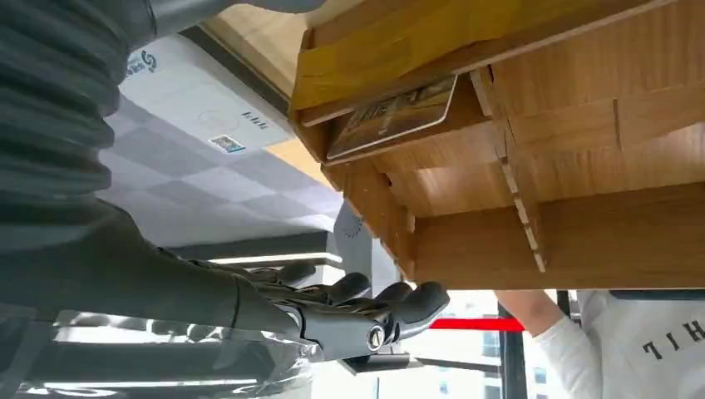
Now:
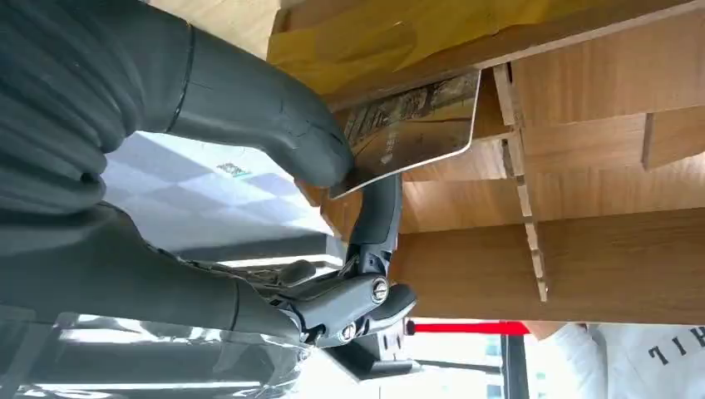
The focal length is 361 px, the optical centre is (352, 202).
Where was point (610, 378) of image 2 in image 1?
[605, 376]
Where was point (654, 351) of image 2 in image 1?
[648, 346]
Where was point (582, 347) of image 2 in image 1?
[575, 344]
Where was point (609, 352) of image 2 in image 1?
[604, 347]
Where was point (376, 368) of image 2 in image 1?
[372, 361]
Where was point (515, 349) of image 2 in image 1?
[513, 348]
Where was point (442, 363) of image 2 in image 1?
[442, 362]
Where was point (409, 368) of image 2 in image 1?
[407, 362]
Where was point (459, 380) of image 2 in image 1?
[457, 380]
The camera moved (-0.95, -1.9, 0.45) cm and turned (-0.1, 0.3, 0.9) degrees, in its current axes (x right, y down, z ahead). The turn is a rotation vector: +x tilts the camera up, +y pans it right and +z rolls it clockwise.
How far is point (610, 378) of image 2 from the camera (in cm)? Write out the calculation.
In image 1: (605, 376)
Lens distortion: small
Corrected for the turn = (605, 376) rotated by (0.1, -0.3, -0.9) degrees = (605, 371)
Disparity in y = 371 - 378 = -7 px, too small to triangulate
Estimated depth ≈ 71.1 cm
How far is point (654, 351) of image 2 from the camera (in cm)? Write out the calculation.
In image 1: (648, 346)
Lens distortion: small
Corrected for the turn = (648, 346) rotated by (0.1, -0.3, -0.9) degrees = (647, 340)
Disparity in y = 340 - 351 = -11 px
Pixels from centre = 340 - 202 = 138 px
Depth = (focal length · move down - pixels from centre · move ahead) / disparity = (361 · (-1.9) - 138 · 0.45) / (-11) = (-685.9 - 62.1) / (-11) = -748 / (-11) = 68.0 cm
